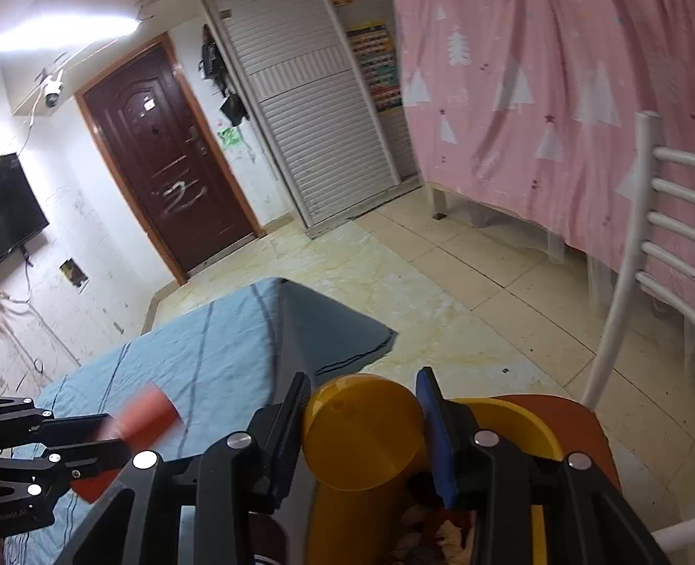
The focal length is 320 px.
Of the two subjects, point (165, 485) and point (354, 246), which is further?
point (354, 246)

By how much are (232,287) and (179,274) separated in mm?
788

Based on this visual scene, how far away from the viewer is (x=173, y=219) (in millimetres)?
2415

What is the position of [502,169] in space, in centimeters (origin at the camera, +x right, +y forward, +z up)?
(64.4, 117.6, 48.3)

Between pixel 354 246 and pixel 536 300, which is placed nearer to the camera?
pixel 536 300

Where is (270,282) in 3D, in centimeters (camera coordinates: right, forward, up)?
(-8.2, 33.6, 0.0)

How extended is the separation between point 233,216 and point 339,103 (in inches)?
51.55

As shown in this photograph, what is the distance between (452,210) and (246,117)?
1450 millimetres

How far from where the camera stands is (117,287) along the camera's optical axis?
1984mm

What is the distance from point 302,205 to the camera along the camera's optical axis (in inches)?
84.15

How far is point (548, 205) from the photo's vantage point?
1.00 metres

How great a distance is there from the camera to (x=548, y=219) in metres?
1.02

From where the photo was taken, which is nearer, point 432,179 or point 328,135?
point 432,179

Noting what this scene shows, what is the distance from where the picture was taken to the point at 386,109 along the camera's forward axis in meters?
2.07

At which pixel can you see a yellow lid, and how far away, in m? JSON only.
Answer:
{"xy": [363, 433], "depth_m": 0.092}

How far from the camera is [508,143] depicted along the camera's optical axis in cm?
108.8

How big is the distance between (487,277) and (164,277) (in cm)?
257.7

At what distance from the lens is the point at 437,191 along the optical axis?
70.18 inches
